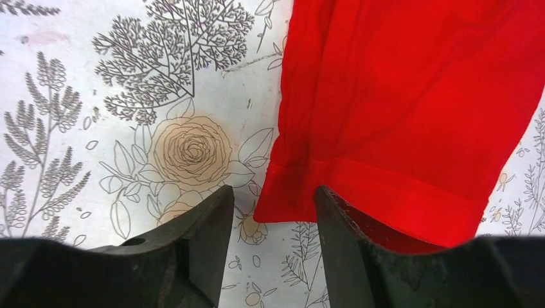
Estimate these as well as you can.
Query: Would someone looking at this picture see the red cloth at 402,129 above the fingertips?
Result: Yes.
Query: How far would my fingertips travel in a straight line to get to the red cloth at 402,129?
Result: The gap is 3.7 inches.
